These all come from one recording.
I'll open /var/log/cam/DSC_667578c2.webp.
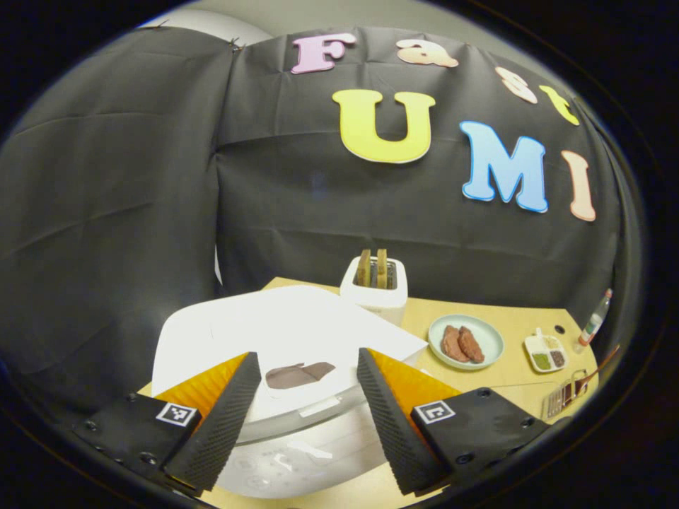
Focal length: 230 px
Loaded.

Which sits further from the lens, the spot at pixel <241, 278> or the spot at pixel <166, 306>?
spot at pixel <241, 278>
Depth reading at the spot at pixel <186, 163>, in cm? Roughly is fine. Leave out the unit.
67
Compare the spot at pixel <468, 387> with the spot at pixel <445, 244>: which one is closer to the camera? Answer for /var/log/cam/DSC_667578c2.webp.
spot at pixel <468, 387>
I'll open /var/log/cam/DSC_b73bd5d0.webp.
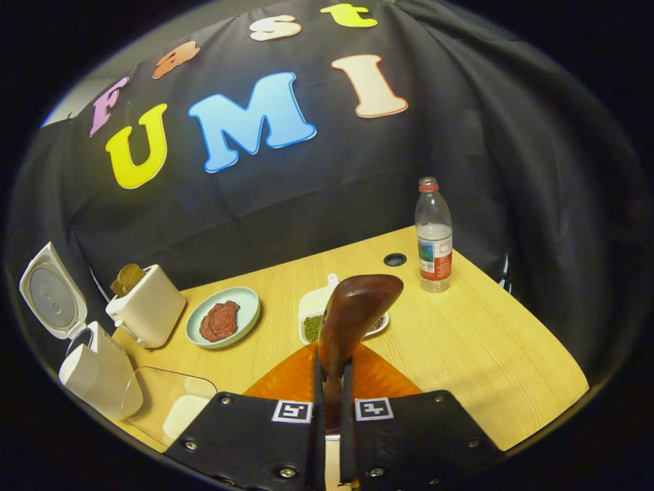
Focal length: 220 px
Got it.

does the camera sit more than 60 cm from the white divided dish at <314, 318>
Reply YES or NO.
NO.
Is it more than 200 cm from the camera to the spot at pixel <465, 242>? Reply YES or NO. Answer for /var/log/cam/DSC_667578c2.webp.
NO.
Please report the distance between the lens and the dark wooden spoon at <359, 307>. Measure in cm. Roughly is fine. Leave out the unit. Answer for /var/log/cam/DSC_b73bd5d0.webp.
8
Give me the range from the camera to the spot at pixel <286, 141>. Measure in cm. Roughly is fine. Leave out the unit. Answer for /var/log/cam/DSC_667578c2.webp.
72
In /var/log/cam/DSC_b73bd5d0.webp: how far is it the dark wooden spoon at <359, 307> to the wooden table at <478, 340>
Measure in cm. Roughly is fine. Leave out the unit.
29
